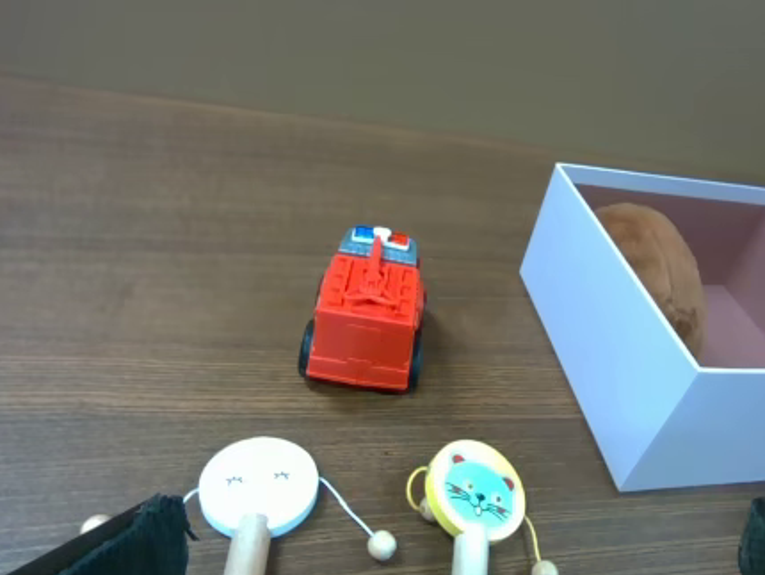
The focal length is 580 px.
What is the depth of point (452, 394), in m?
0.331
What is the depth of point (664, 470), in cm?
29.6
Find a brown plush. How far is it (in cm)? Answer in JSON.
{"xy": [646, 237], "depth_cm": 34.7}
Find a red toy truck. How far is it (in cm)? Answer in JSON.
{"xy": [362, 348], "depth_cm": 28.0}
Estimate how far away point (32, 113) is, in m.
0.468
